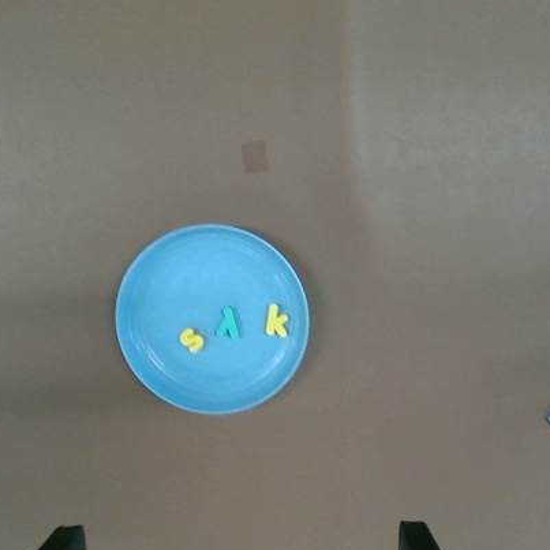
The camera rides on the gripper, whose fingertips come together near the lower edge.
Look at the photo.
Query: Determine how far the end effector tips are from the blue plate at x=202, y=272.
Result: 40.9 centimeters
